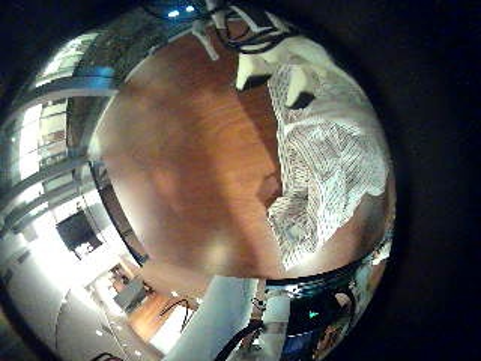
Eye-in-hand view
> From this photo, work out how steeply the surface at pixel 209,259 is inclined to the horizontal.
0 degrees
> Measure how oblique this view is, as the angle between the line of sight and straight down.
15 degrees
